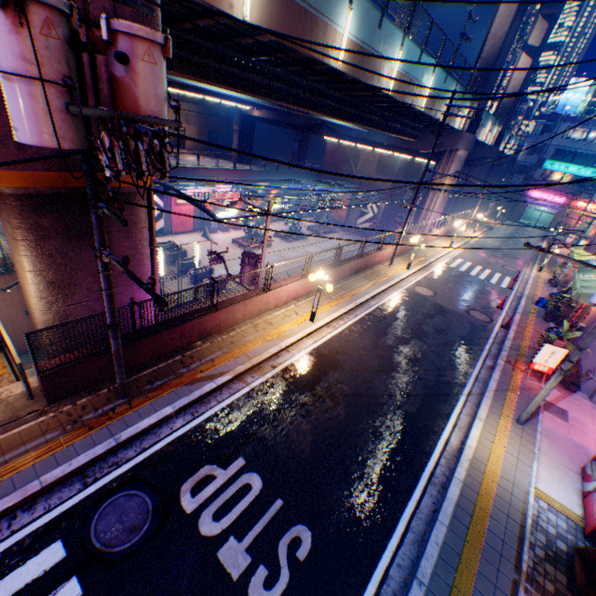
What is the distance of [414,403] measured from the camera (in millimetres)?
9969

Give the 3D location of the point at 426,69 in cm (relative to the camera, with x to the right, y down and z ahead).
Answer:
(767, -1370, 1786)

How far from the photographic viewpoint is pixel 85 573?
5.10 m

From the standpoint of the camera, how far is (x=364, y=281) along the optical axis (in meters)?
17.3

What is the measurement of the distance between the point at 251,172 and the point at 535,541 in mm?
39229

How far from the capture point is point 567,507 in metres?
7.57

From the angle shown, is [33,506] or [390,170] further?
[390,170]

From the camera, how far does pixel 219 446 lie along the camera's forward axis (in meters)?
7.45

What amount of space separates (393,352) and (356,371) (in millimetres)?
2325

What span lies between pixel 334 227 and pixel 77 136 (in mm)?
46395

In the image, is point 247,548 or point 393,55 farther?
point 393,55

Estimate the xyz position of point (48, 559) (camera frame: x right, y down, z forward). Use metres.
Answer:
(-4.32, 4.53, 5.16)

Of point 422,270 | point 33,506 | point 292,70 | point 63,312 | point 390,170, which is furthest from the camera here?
point 390,170

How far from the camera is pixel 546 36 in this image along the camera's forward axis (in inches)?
1267

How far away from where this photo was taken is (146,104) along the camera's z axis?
4473 millimetres

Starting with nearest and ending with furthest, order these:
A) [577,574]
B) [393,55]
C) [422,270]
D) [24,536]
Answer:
[24,536] < [577,574] < [393,55] < [422,270]

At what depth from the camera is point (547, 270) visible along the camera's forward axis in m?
27.0

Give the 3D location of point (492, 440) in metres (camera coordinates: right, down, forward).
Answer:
(5.83, 4.29, 8.95)

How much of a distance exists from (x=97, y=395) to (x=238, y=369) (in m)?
3.79

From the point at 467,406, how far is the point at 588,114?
107m

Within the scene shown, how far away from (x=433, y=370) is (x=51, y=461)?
38.9 feet

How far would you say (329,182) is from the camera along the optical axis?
44.2m

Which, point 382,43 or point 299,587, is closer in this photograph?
point 299,587
